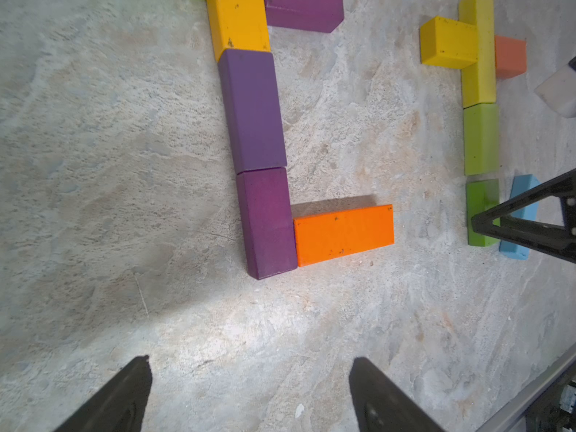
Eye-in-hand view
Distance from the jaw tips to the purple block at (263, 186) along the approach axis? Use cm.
7.1 centimeters
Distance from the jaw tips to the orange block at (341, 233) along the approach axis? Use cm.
8.0 centimeters
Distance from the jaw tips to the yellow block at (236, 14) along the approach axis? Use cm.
9.8 centimeters
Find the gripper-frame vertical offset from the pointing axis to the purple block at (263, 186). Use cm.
up by 4.5 centimeters
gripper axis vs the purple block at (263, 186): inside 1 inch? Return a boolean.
false
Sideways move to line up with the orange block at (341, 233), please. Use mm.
right by 58 millimeters
